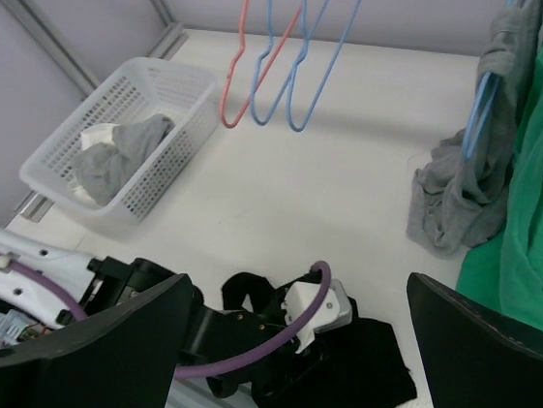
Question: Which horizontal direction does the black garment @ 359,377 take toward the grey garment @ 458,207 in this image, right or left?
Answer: right

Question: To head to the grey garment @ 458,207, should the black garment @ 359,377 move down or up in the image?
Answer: up

